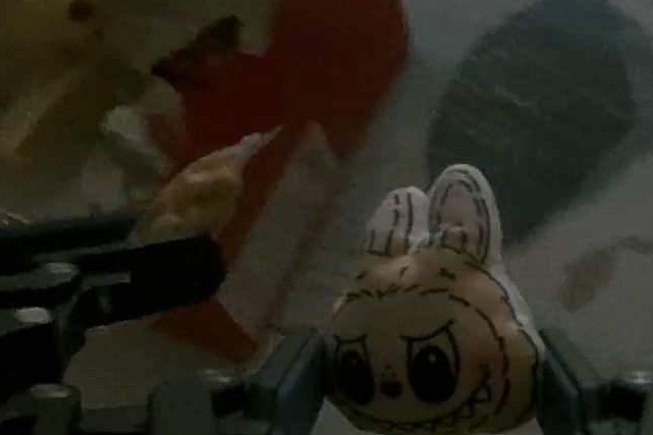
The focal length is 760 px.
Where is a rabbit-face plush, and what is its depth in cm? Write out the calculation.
Position in the image: (437, 347)
Edges: (330, 346), (513, 287)
Size in the image = sqrt((513 - 330)^2 + (346 - 287)^2) = 192 px
True size ≈ 3.3 cm
Depth = focal length * true size / size in the image = 760 * 3.3 / 192 = 13.1 cm
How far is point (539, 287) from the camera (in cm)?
32.0
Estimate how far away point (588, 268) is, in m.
0.320
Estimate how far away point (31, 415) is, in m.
0.080
